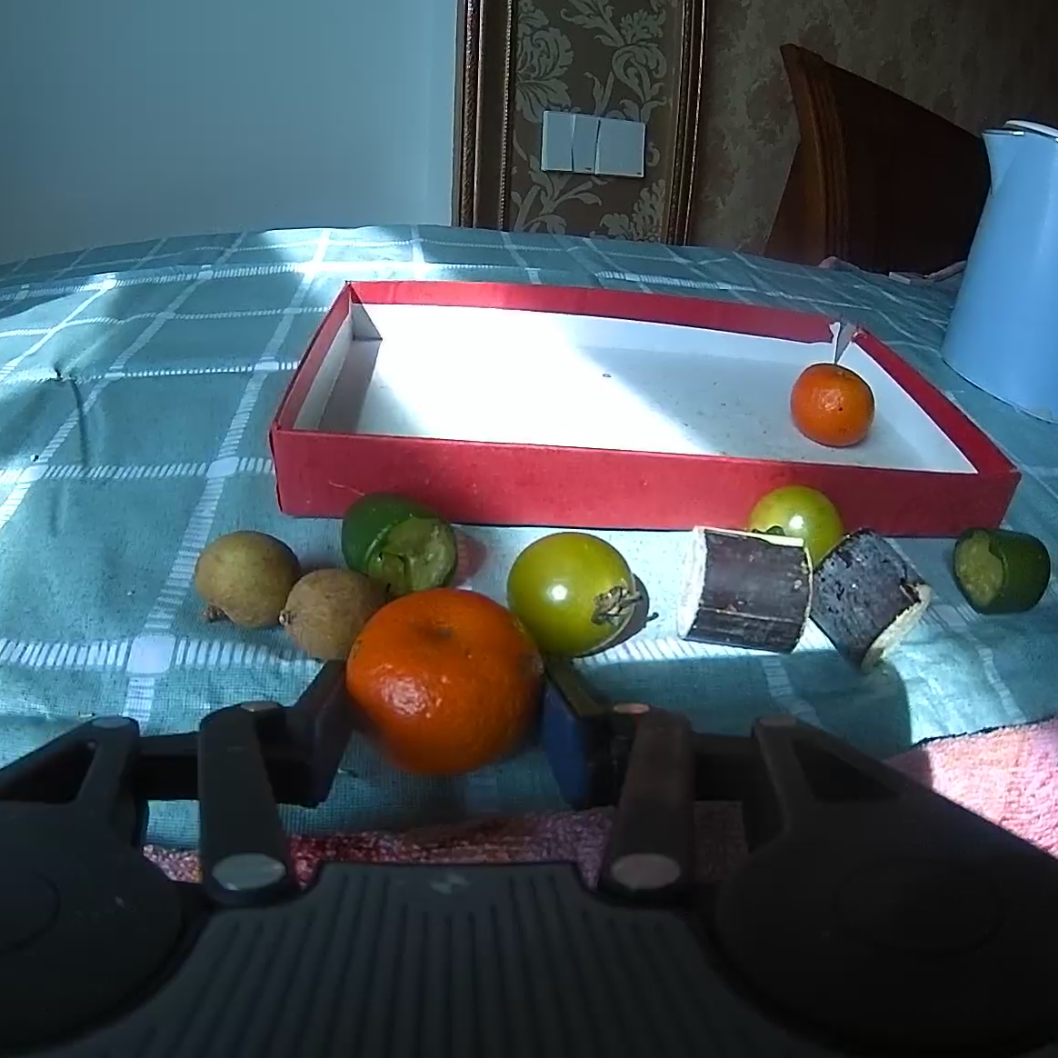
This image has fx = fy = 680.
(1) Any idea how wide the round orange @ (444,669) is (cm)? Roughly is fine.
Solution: Just about 4 cm.
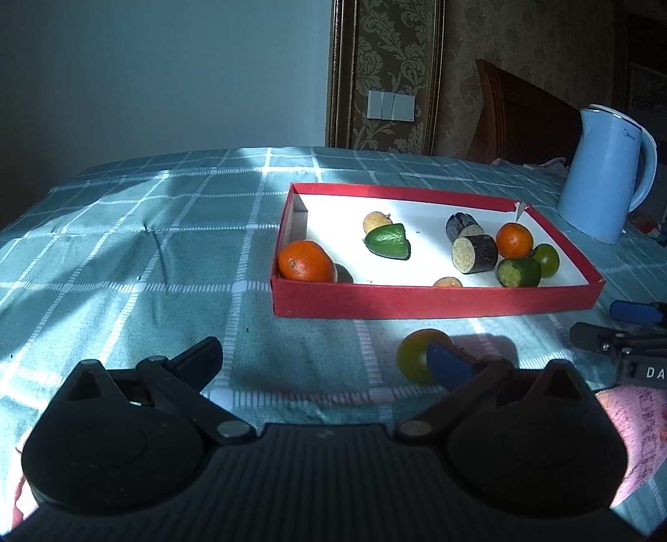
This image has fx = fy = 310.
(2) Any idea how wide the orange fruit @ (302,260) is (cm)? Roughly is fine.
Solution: Just about 4 cm.
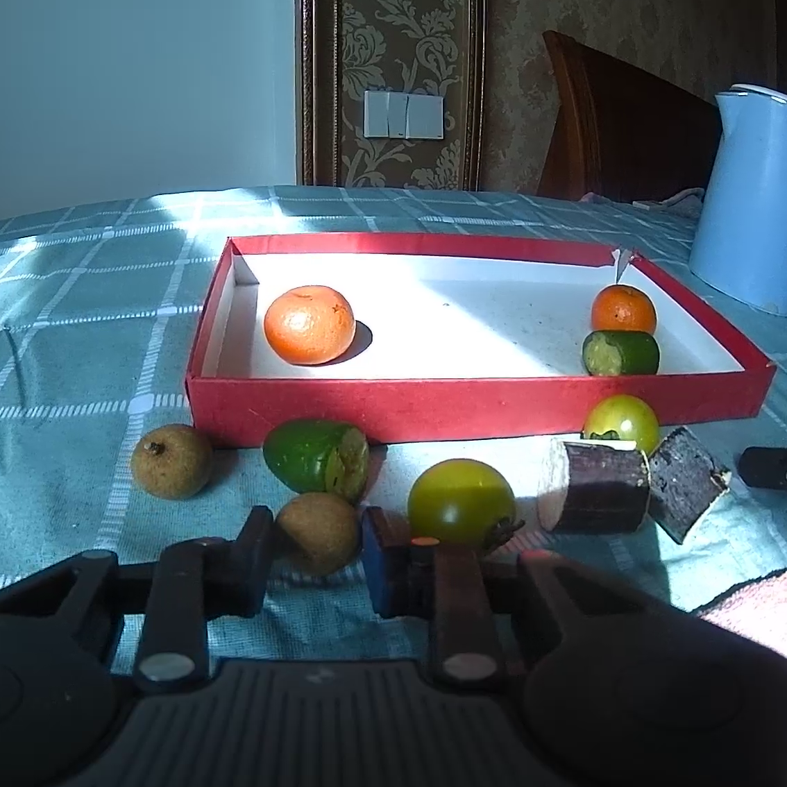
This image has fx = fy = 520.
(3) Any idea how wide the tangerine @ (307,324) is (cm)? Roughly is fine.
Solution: Just about 4 cm.
